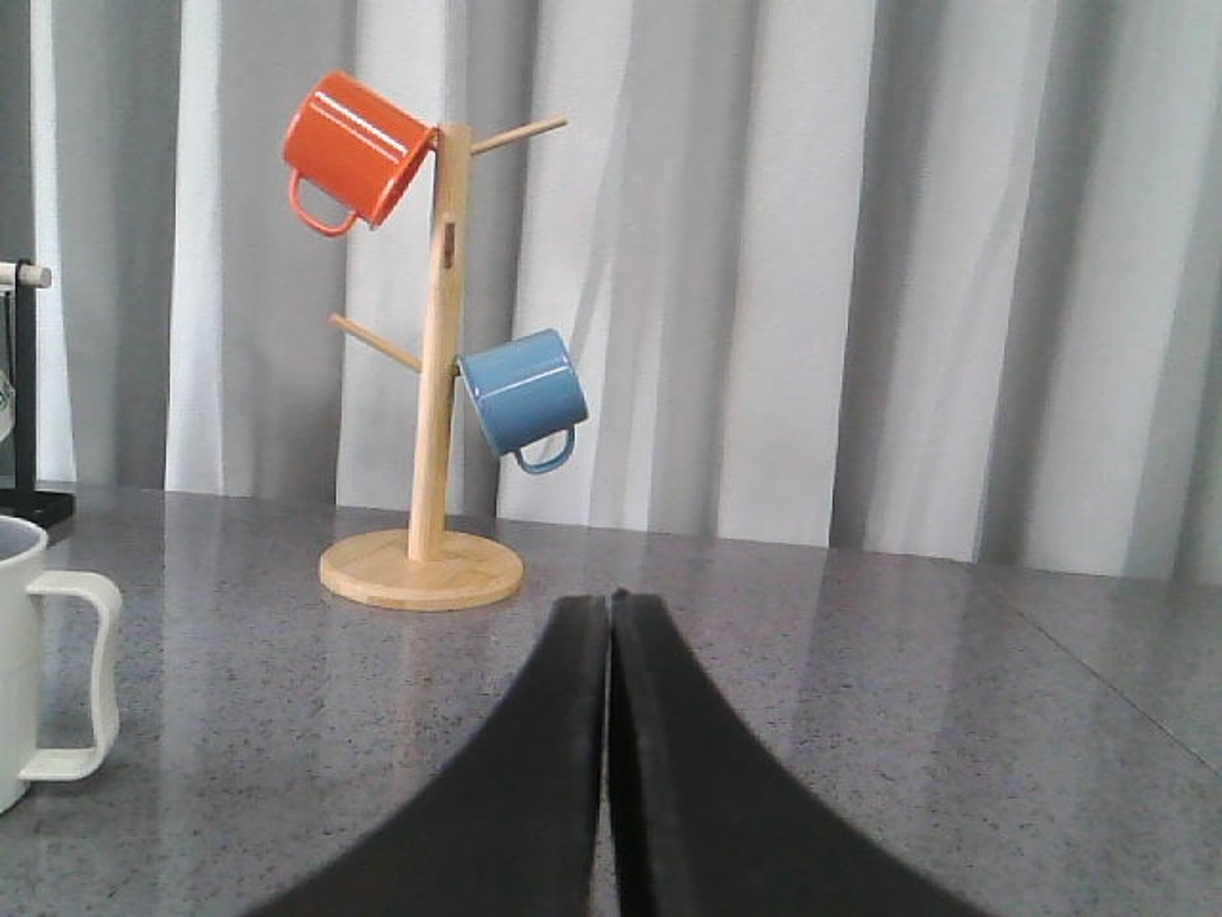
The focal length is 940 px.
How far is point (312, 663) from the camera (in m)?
0.484
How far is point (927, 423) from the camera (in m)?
0.770
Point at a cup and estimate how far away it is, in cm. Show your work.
Pixel: (524, 386)
Edges: (481, 422), (579, 389)
Span in pixels = √((579 - 481)² + (422 - 389)²) = 103 px
Real span ≈ 6.6 cm
Distance = focal length × real span / span in pixels = 940 × 6.6 / 103 = 60.2 cm
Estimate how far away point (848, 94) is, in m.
0.713
